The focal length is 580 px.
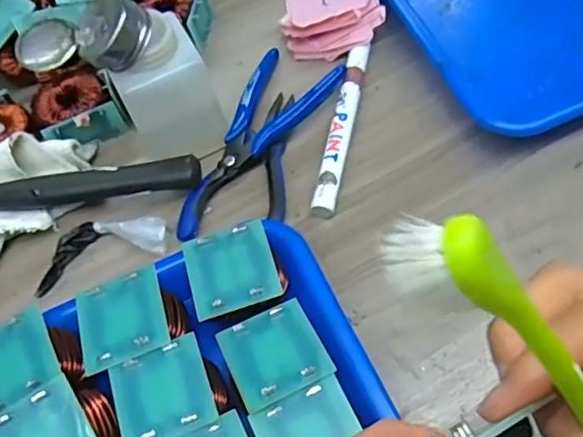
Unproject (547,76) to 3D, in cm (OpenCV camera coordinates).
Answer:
(18.3, -10.2, 41.0)

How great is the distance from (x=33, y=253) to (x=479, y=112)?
29.8 cm

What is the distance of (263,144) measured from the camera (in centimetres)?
38.2

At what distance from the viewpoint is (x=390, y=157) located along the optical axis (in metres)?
0.39

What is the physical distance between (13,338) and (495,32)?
0.39 m

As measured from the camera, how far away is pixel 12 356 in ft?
0.97

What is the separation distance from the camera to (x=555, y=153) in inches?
14.90

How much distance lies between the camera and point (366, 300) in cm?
33.9

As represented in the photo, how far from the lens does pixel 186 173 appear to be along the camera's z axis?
0.37m

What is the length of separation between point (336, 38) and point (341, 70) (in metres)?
0.04

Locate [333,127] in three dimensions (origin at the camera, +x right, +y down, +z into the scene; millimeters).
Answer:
(29, -61, 390)

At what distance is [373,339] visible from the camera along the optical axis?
328mm

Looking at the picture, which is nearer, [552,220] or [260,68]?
[552,220]

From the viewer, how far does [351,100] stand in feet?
1.31

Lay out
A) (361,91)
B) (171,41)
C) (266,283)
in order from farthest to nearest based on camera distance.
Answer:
(361,91) > (171,41) > (266,283)

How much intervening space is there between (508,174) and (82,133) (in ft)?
0.94

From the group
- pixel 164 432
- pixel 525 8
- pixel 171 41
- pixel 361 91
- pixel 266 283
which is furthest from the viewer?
pixel 525 8

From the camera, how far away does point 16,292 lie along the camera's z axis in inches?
14.65

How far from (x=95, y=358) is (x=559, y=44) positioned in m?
0.39

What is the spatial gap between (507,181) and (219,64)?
0.23 meters

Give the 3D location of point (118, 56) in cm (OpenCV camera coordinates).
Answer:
(-9.2, -8.7, 32.2)

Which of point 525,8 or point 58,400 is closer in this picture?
point 58,400

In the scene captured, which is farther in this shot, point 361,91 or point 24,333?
point 361,91
